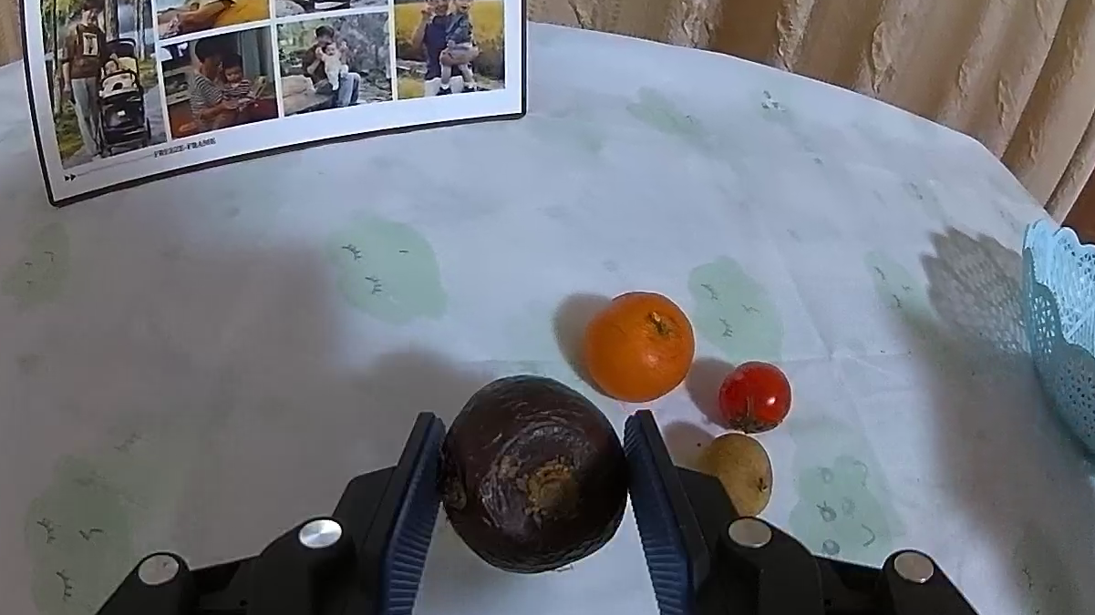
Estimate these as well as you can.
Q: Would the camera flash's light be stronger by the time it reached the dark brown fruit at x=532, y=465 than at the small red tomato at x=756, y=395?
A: yes
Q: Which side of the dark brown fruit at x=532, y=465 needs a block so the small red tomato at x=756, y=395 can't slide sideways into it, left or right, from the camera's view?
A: right
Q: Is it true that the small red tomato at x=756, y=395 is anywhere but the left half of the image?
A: yes
